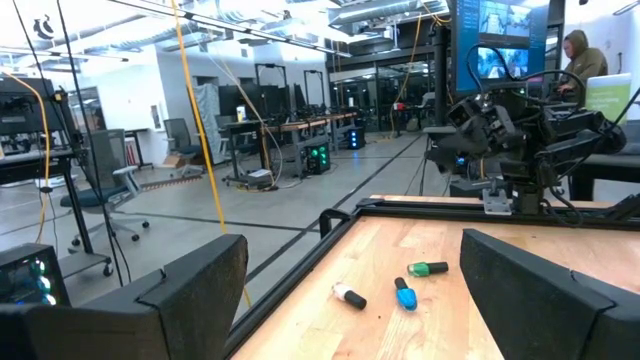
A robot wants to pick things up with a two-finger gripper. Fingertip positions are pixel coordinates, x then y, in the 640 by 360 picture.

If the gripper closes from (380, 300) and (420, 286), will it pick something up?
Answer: Yes

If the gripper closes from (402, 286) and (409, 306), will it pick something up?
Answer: No

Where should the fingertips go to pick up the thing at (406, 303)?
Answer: [[388, 297], [420, 294]]

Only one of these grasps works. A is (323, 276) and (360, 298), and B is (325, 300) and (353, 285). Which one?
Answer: B

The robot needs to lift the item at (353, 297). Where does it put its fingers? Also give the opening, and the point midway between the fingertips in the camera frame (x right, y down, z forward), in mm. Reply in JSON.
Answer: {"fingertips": [[327, 304], [366, 293]], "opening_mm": 60, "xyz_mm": [36, 167, 467]}

